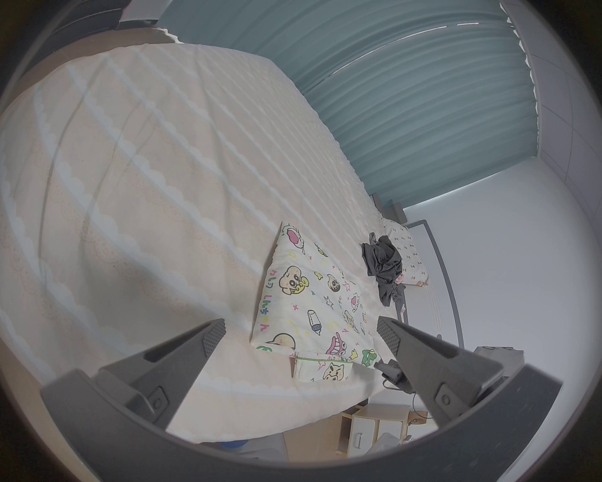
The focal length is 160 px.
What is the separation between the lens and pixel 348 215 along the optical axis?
65.5 cm

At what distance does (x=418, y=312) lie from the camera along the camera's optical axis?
3.664ft

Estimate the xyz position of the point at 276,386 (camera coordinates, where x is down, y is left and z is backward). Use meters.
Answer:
(0.197, 0.031, -0.175)

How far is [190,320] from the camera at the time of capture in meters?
0.13

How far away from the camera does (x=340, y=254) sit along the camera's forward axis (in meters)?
0.47

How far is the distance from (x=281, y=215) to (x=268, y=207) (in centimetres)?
3.1

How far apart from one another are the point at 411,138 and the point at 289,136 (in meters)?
1.42

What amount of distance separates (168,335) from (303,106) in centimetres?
110.4

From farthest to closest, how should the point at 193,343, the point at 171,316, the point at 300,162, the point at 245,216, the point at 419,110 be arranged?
the point at 419,110
the point at 300,162
the point at 245,216
the point at 171,316
the point at 193,343

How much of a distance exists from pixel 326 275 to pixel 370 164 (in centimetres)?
157.3

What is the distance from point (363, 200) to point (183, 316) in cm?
115.6

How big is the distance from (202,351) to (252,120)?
1.465ft

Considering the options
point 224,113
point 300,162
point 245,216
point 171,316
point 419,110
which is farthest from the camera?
point 419,110

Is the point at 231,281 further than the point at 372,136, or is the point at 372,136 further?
the point at 372,136

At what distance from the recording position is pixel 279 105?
19.39 inches

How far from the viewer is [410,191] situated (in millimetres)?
1637

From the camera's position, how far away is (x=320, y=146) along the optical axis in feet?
2.28

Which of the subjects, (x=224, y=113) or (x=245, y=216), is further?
(x=224, y=113)

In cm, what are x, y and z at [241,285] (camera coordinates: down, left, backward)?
(5.6, 7.3, -19.6)

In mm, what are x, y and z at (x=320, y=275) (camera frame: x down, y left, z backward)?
(59, -36, -279)

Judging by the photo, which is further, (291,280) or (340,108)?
(340,108)

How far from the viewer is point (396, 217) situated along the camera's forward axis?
1.71m

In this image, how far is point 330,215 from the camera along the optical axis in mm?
505
